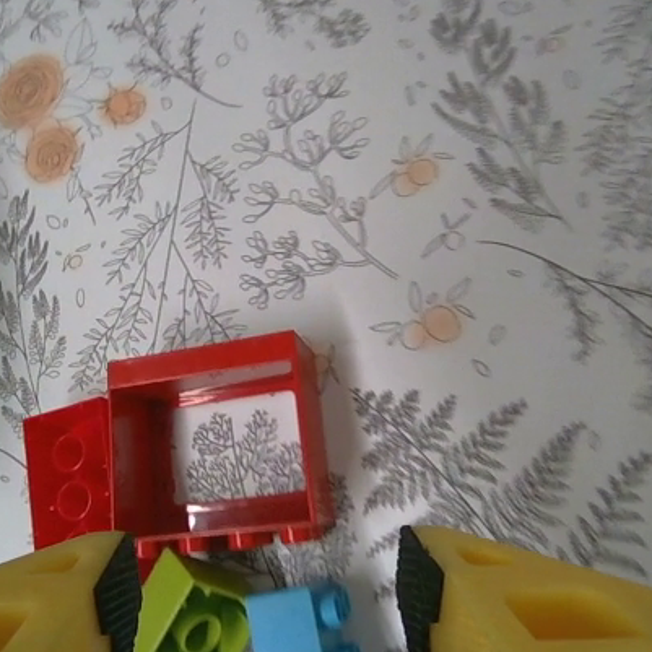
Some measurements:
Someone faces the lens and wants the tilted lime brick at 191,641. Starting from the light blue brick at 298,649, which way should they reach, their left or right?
right
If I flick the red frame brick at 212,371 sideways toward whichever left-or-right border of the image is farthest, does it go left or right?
right
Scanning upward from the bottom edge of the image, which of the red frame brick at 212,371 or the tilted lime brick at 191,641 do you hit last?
the red frame brick
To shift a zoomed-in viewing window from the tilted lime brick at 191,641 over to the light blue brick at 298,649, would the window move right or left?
right
